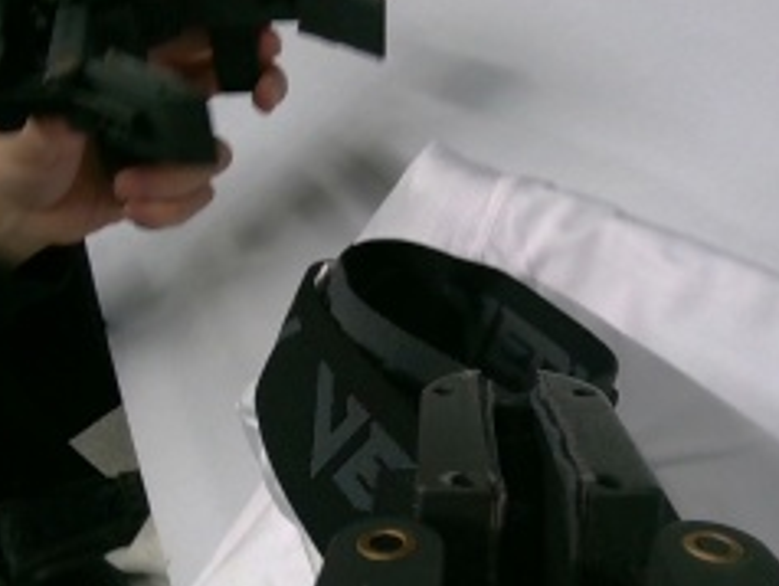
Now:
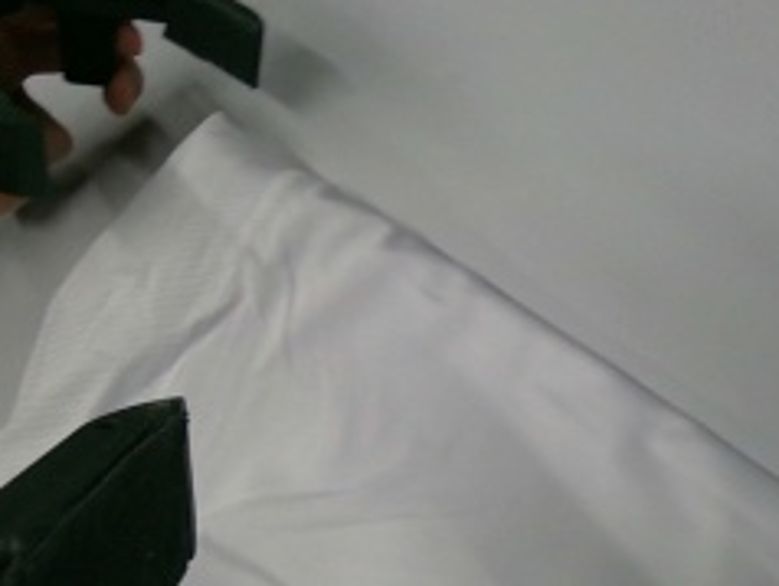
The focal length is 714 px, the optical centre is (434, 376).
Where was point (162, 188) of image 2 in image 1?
[400, 200]
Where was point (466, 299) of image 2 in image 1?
[700, 263]
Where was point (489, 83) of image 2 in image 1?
[688, 72]
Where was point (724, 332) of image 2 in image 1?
out of view
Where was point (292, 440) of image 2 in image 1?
hidden
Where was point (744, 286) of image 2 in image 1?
out of view
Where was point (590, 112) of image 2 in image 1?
out of view
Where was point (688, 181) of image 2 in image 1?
out of view
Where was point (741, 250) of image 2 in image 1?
out of view
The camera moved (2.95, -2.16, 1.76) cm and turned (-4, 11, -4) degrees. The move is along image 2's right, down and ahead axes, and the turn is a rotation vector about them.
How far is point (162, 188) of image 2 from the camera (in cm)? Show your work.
Same point in image 1: (400, 200)
Lens distortion: small
Corrected for the turn = (400, 200) rotated by (4, -11, 4) degrees = (272, 133)
Shift in x = 272 - 162 = 110 px
Pixels from centre = 272 - 434 = -162 px
Depth = (focal length * move right - pixels from centre * move ahead) / shift = (714 * 2.95 - (-162) * 1.76) / 110 = (2106.3 - (-285.12)) / 110 = 2391.42 / 110 = 21.7 cm
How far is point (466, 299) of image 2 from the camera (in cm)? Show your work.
Same point in image 1: (700, 263)
Lens distortion: small
Corrected for the turn = (700, 263) rotated by (4, -11, 4) degrees = (563, 232)
Shift in x = 563 - 466 = 97 px
Pixels from centre = 563 - 434 = 129 px
Depth = (focal length * move right - pixels from centre * move ahead) / shift = (714 * 2.95 - 129 * 1.76) / 97 = (2106.3 - 227.04) / 97 = 1879.26 / 97 = 19.4 cm
